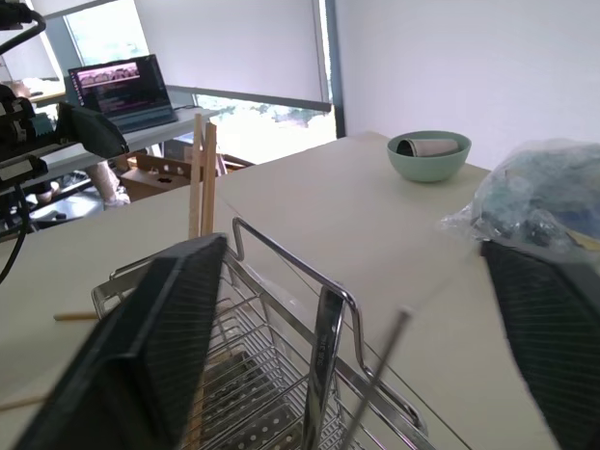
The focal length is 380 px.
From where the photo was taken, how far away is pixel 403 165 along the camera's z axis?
60.8cm

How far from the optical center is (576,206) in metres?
0.43

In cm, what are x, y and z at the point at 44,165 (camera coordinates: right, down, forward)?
(-17.5, -4.1, 25.7)

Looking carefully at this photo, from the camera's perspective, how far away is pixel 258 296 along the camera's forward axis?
8.53 inches

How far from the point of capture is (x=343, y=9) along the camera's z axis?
111.7 centimetres

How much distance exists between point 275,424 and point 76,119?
251 millimetres

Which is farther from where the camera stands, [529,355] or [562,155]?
[562,155]

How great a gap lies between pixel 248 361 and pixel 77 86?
1.50 metres

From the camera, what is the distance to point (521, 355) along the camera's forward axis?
0.09 meters

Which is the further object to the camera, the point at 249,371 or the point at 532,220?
the point at 532,220

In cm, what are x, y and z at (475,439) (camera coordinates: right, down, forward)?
(12.1, 14.9, 26.0)

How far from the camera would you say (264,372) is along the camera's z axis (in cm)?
32.0

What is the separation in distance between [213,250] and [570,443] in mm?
84

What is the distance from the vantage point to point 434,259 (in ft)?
1.48

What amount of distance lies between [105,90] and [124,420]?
5.470 feet

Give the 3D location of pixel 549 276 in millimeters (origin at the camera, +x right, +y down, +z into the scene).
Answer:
(49, 10, 74)

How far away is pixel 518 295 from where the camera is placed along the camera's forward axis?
0.09 metres

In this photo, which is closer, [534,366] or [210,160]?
[534,366]

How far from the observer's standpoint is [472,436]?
263 mm

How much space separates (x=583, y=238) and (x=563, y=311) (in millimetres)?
421

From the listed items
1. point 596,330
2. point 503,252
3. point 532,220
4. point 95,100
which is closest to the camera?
point 596,330

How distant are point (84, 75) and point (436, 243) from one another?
1.49 metres

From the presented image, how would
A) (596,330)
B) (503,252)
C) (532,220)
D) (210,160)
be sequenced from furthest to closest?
(532,220) > (210,160) > (503,252) > (596,330)
